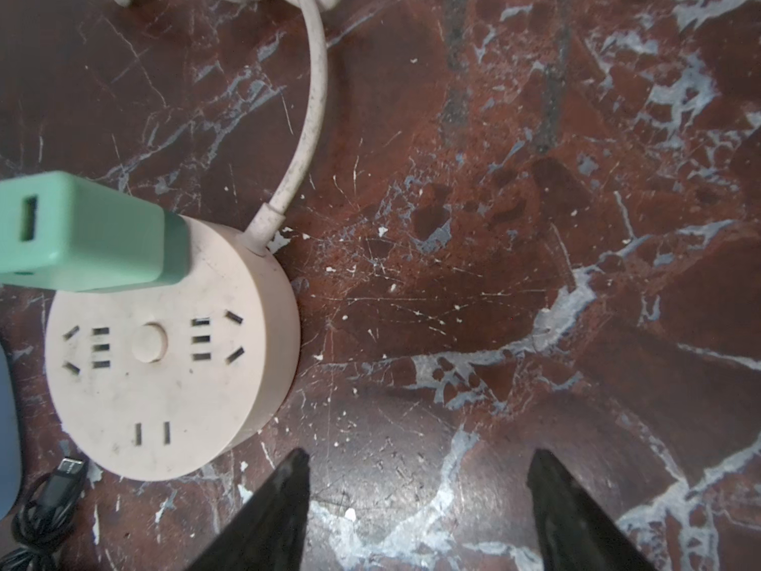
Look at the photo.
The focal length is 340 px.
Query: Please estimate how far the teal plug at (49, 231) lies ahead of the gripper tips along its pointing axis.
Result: Something like 26mm.
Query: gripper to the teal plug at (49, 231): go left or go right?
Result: Left for the teal plug at (49, 231).
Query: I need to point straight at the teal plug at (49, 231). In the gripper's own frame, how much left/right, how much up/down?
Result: It's 97mm to the left and 55mm up.
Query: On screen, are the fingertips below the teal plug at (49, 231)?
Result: Yes.
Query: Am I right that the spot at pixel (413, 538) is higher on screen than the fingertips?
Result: No.
